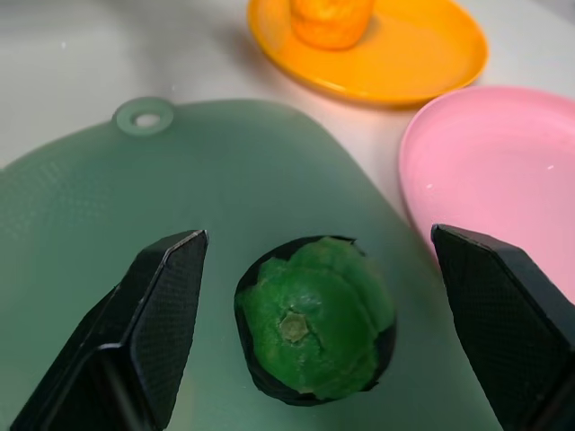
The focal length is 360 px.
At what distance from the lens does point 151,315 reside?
0.064 meters

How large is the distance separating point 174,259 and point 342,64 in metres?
0.254

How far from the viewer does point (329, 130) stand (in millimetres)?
241

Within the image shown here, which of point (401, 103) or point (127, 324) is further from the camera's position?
point (401, 103)

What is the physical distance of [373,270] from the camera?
0.412 feet

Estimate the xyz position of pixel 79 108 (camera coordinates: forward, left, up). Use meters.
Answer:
(0.227, 0.132, 0.068)

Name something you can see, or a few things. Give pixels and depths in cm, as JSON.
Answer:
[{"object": "green fruit", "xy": [314, 318], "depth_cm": 11.2}]

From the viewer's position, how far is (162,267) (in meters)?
0.071

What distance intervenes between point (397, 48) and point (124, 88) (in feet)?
0.738

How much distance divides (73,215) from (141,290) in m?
0.144

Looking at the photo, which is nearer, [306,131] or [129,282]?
[129,282]

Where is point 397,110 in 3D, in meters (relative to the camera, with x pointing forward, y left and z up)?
(0.262, -0.084, 0.077)

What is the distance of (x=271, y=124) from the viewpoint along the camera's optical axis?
23.6cm

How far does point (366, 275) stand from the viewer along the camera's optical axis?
12.1 centimetres

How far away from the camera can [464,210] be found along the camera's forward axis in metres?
0.211

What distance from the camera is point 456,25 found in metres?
0.313

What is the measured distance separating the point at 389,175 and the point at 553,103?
0.152m

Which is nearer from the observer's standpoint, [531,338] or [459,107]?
[531,338]
